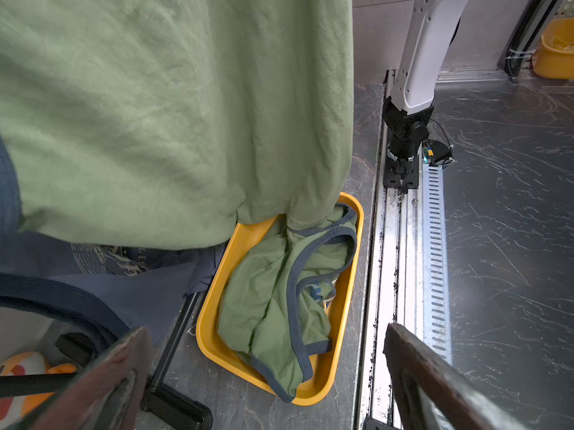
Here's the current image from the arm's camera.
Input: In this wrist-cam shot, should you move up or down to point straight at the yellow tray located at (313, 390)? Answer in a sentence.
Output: The answer is down.
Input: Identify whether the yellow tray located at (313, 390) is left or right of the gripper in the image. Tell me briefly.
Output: Right!
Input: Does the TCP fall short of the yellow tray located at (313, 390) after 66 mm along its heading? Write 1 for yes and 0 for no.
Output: 1
